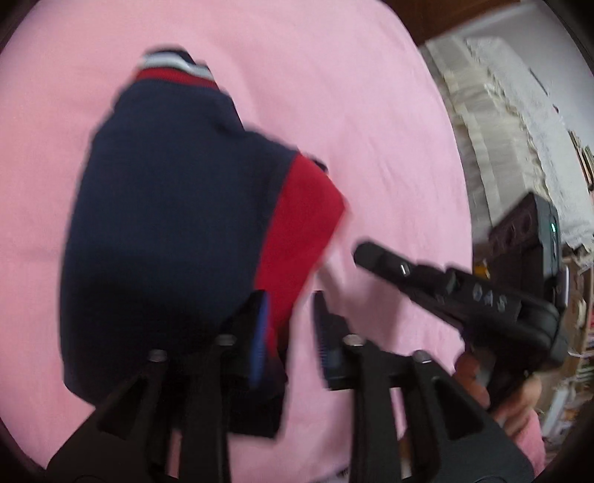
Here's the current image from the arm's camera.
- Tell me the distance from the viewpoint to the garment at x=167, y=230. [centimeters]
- 11.9 centimeters
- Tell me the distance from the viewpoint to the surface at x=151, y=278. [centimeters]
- 11.2 centimeters
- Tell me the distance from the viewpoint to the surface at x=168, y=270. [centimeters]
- 11.7 centimeters
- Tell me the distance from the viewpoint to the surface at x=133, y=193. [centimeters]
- 10.9 centimeters
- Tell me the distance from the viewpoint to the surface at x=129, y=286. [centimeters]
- 10.4 centimeters
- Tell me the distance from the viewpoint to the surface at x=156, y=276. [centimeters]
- 11.4 centimeters
